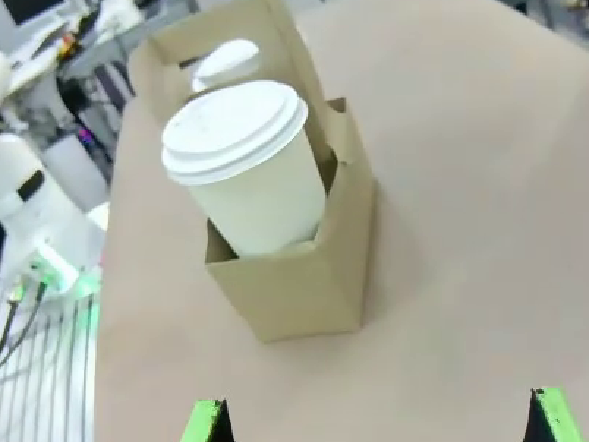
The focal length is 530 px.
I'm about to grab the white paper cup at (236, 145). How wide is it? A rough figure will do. The white paper cup at (236, 145): about 8 cm.
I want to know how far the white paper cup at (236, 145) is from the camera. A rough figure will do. Somewhere near 28 cm.
